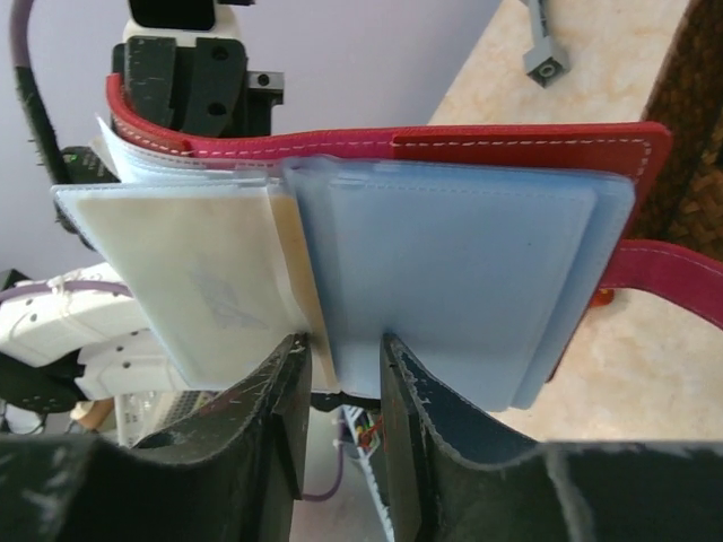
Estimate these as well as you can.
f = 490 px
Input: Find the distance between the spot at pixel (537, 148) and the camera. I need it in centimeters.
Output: 10.7 cm
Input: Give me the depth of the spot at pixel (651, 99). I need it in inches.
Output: 12.6 in
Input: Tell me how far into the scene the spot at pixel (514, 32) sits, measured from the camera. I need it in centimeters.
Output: 59.1 cm
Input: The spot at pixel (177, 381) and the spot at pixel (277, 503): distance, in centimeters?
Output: 43.0 cm
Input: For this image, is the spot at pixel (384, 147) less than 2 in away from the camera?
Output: no
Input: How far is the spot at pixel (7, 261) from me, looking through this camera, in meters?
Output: 0.682 m
